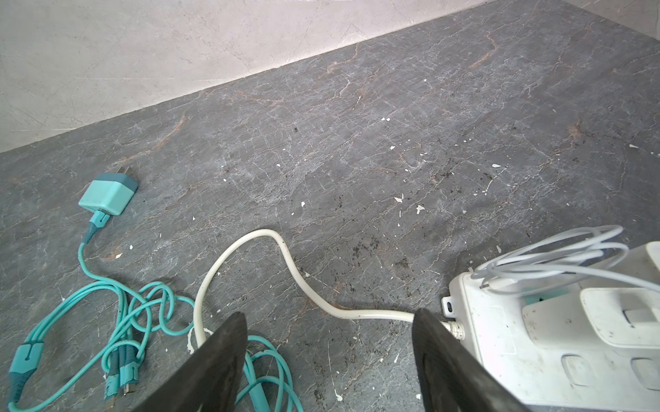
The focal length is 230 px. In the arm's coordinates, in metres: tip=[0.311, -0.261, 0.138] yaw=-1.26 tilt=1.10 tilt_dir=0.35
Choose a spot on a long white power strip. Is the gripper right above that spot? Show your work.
Long white power strip: pixel (587, 364)
Spot straight below the gripper: (342, 352)
Offset right in the picture ≈ 0.168 m
Offset up in the picture ≈ -0.011 m
Picture right, in the arm's axes = (cos(yaw), sin(yaw)) = (cos(-1.26), sin(-1.26)) = (0.306, -0.952)
Picture up, in the arm's axes = (-sin(yaw), cos(yaw)) = (0.952, 0.306)
Move = offset right * picture right + offset up * picture up = 0.168 * (0.306, -0.952) + (-0.011) * (0.952, 0.306) = (0.041, -0.163) m
New position = tip + move = (0.311, -0.261) + (0.041, -0.163) = (0.352, -0.424) m
Distance to move = sqrt(0.041^2 + (-0.163)^2) = 0.168 m
Lined up (within 0.02 m)? 0.168 >= 0.02, so no
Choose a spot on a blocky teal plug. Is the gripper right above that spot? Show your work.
Blocky teal plug: pixel (111, 191)
Spot straight below the gripper: (342, 352)
Offset right in the picture ≈ -0.277 m
Offset up in the picture ≈ 0.158 m
Picture right, in the arm's axes = (cos(yaw), sin(yaw)) = (cos(-1.26), sin(-1.26)) = (0.306, -0.952)
Picture up, in the arm's axes = (-sin(yaw), cos(yaw)) = (0.952, 0.306)
Move = offset right * picture right + offset up * picture up = -0.277 * (0.306, -0.952) + 0.158 * (0.952, 0.306) = (0.066, 0.312) m
New position = tip + move = (0.311, -0.261) + (0.066, 0.312) = (0.377, 0.051) m
Distance to move = sqrt(0.066^2 + 0.312^2) = 0.319 m
Lined up (within 0.02 m)? 0.319 >= 0.02, so no
